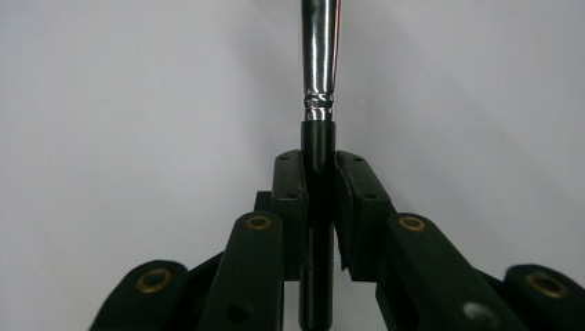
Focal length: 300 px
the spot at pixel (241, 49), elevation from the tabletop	0.000 metres
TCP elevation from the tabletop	0.027 metres
